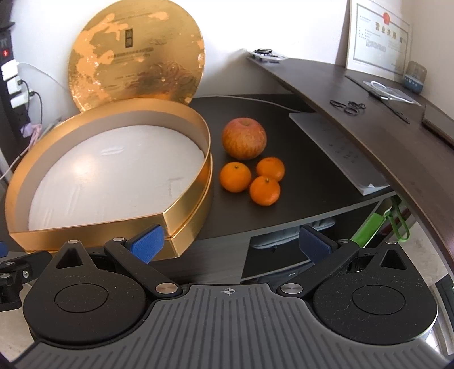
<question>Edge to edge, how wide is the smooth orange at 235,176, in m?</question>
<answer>Around 0.047 m across.</answer>
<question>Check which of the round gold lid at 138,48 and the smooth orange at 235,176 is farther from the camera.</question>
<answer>The farther one is the round gold lid.</answer>
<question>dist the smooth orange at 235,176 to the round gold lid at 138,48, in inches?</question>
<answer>The distance is about 15.1 in.</answer>
